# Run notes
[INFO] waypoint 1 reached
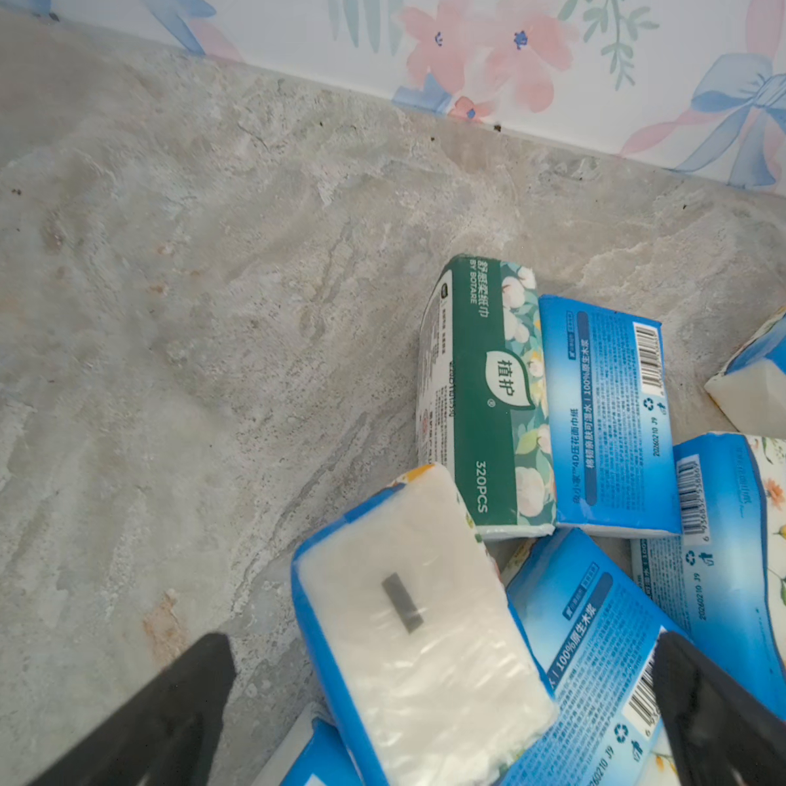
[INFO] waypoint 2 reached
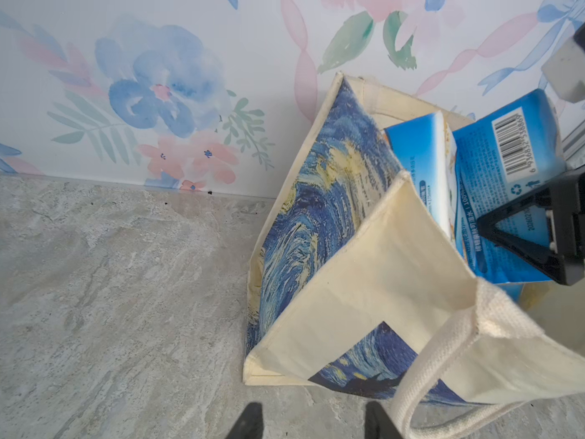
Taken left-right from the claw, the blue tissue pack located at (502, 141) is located 0.149m right.
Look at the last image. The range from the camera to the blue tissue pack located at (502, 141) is 0.223m.
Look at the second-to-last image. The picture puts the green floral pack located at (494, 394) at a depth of 0.221m.
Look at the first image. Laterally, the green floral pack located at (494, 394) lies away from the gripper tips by 0.025m right.
